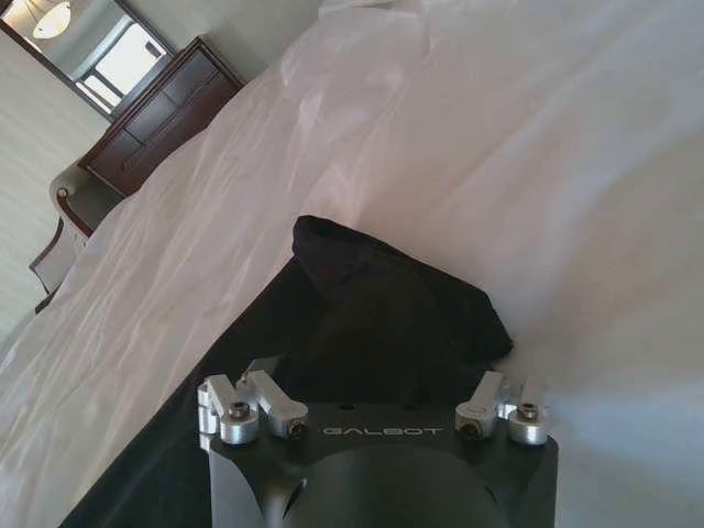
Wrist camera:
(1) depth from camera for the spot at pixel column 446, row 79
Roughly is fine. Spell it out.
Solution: thirty-five centimetres
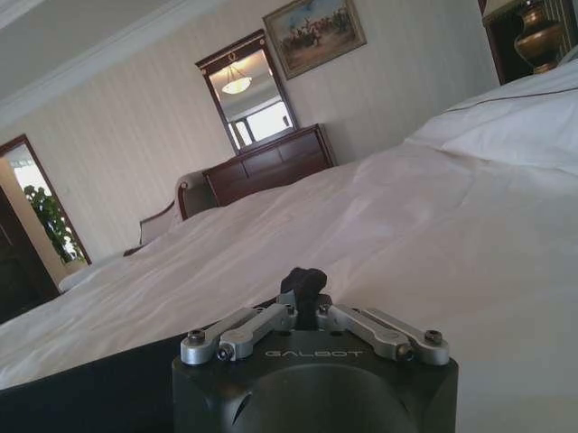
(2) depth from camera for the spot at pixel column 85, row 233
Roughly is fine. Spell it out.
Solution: four hundred thirty-two centimetres
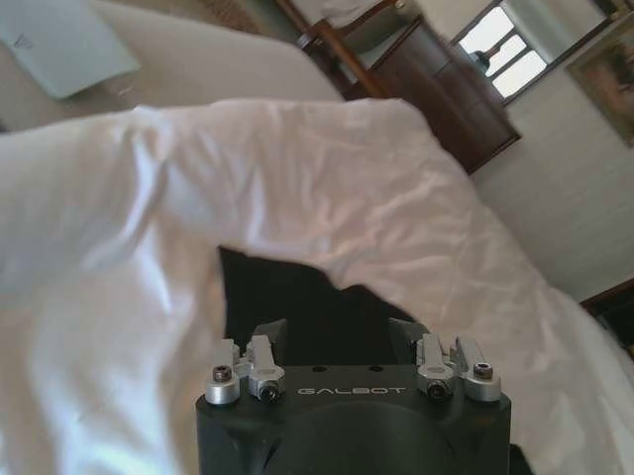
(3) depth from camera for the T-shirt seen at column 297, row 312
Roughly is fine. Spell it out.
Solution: forty-two centimetres
